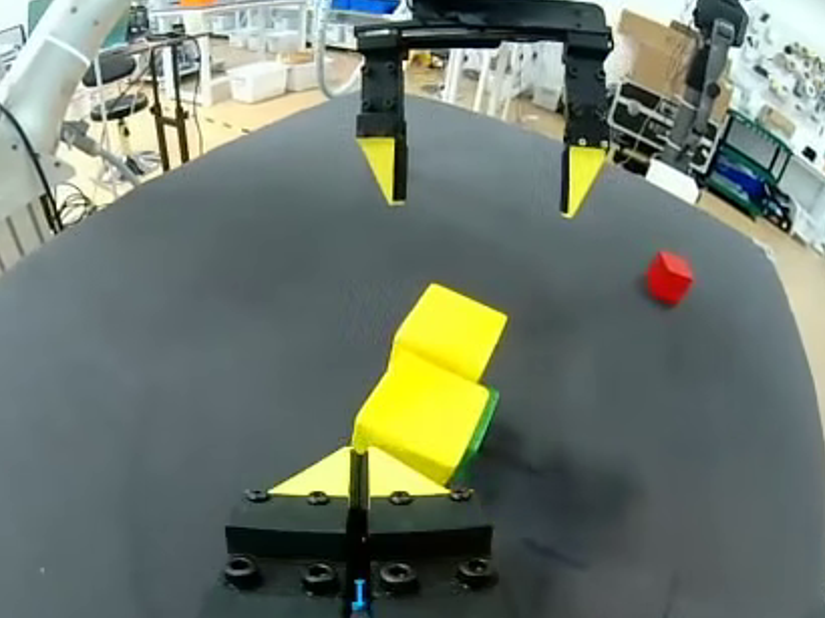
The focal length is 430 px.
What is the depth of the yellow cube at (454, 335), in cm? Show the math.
True span: about 3.1 cm
Opposite edges: (407, 316), (492, 352)
Span in pixels = sqrt((492 - 407)^2 + (352 - 316)^2) = 92 px
Distance = focal length * true span / span in pixels = 430 * 3.1 / 92 = 14.5 cm
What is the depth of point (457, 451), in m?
0.10
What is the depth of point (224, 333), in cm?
24.1
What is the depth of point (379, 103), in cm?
20.9
